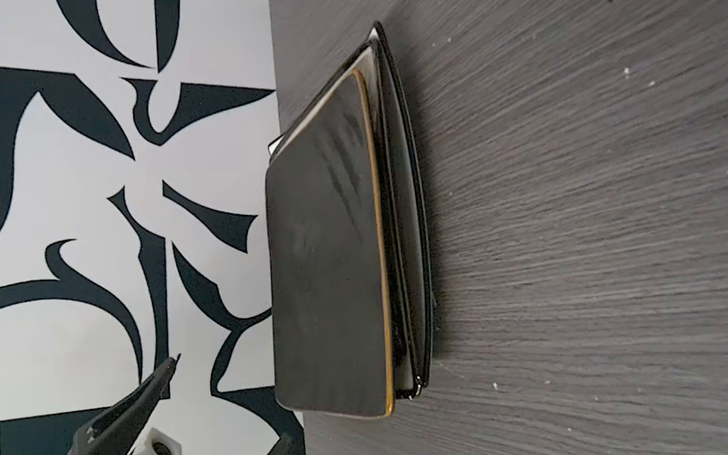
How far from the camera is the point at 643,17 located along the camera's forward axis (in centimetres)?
23.2

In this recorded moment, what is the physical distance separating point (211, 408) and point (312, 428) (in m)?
0.12

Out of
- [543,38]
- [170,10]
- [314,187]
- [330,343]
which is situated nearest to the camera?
[543,38]

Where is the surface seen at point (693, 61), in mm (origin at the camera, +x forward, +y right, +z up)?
(215, 116, 54)

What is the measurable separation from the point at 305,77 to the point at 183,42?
0.19 meters

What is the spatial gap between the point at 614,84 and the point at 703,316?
3.68 inches

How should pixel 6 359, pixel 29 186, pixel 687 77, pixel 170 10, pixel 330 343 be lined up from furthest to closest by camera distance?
pixel 170 10
pixel 29 186
pixel 6 359
pixel 330 343
pixel 687 77

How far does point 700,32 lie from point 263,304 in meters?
0.49

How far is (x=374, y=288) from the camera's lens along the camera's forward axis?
0.34 m

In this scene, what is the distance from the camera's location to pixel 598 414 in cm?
24.6

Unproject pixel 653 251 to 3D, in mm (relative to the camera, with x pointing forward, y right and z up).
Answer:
(226, 111, -10)

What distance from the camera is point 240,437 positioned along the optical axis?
580 millimetres

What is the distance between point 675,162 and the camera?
22.0 cm

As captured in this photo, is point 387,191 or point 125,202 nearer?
point 387,191

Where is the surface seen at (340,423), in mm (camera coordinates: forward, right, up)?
(470, -24, -165)

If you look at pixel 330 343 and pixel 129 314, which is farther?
pixel 129 314

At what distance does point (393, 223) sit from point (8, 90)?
43.7cm

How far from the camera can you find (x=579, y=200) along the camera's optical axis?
10.07 inches

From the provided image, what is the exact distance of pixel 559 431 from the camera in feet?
0.86

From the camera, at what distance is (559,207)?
266 mm

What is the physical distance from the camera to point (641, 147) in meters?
0.23

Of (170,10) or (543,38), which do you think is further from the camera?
(170,10)

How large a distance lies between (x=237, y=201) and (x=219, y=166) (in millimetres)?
42
